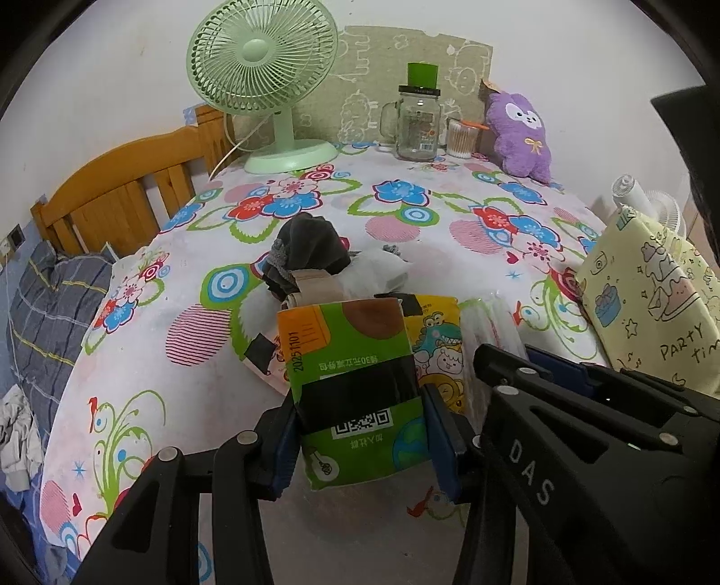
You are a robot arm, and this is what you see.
(1) Which one is more in the foreground, the surface at x=218, y=243 or the surface at x=271, y=288?
1) the surface at x=218, y=243 2) the surface at x=271, y=288
Solution: 2
(2) Estimate the distance between the camera and the surface at x=487, y=180.
1) 24.0 cm 2) 38.4 cm 3) 98.1 cm 4) 61.4 cm
Solution: 2
(3) Range to the surface at x=336, y=120?
1) 48.0 cm 2) 98.6 cm 3) 202.7 cm 4) 416.4 cm
Solution: 1
(4) Distance of the surface at x=408, y=363 from the lens?
1) 5.0 cm 2) 22.6 cm 3) 10.7 cm
Solution: 3
(5) Which of the surface at x=446, y=386 and the surface at x=419, y=137 is at the greater distance from the camera?
1) the surface at x=446, y=386 2) the surface at x=419, y=137
Solution: 2
